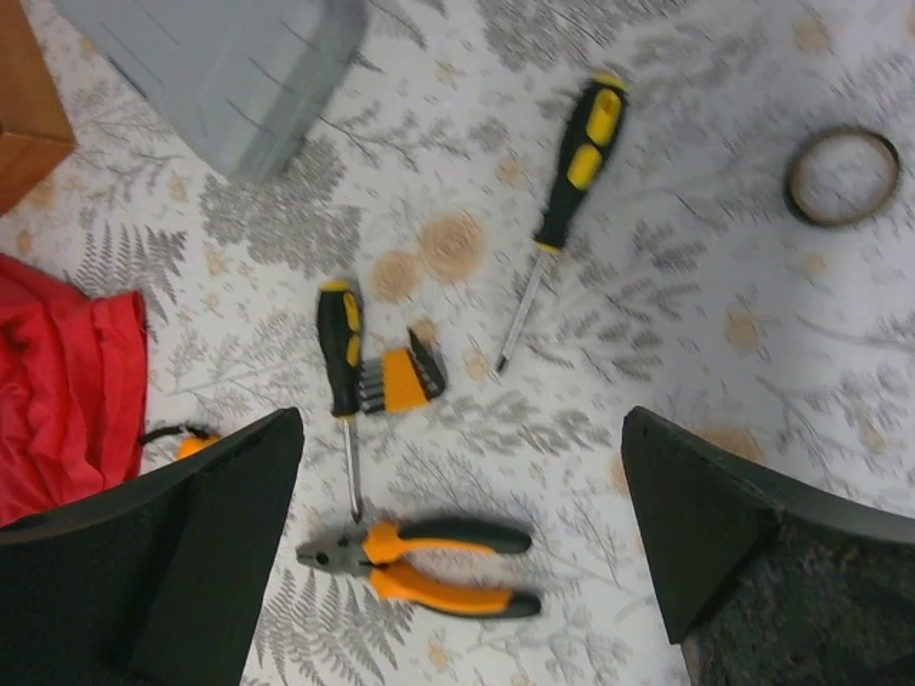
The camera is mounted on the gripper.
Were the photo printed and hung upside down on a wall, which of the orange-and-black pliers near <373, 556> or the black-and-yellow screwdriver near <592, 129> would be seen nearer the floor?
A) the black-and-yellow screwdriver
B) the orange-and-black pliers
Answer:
A)
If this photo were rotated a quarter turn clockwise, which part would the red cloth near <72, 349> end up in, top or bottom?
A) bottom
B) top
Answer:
B)
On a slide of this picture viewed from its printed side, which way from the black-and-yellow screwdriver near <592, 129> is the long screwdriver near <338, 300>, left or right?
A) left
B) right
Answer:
A)
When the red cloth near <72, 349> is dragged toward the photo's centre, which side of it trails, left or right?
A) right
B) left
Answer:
B)
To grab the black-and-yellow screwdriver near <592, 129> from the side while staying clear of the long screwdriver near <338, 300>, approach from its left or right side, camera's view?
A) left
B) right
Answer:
B)
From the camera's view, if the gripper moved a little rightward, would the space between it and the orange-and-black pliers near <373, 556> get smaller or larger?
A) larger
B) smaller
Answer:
A)
